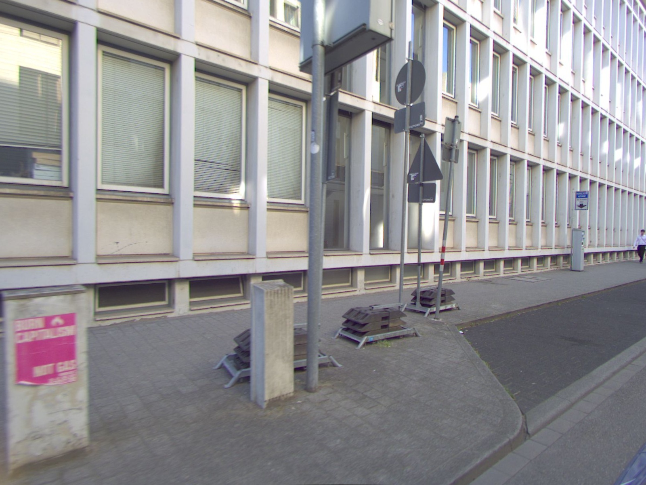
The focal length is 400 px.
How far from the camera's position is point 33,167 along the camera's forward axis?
546 centimetres

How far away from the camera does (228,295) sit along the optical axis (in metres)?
7.04

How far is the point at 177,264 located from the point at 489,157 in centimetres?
957

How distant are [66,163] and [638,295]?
42.3 feet

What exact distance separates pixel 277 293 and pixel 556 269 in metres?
12.3

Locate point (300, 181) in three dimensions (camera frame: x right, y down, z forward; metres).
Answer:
(-0.43, -1.17, 7.94)

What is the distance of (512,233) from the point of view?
43.9ft

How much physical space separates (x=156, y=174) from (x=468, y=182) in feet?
29.2

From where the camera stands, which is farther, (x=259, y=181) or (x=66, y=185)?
(x=259, y=181)

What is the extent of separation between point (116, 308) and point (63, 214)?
56.1 inches

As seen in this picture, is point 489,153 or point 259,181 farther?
point 489,153

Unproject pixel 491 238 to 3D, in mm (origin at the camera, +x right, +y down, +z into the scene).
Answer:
(5391, -118, 12529)

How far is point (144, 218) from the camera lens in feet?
20.0

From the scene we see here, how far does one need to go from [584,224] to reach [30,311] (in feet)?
65.4

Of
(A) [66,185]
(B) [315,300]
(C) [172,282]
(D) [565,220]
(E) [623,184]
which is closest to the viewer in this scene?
(A) [66,185]

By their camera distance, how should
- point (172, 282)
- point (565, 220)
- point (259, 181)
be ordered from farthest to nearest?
point (565, 220) > point (259, 181) > point (172, 282)

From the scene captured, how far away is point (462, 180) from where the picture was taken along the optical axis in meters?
11.1

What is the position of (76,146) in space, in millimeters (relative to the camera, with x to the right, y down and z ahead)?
(-3184, -1195, 5348)

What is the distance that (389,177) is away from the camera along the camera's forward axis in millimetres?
9634

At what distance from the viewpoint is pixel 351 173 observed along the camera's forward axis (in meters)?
8.84

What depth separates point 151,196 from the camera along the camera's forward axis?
608 centimetres

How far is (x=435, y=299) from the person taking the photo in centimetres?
693
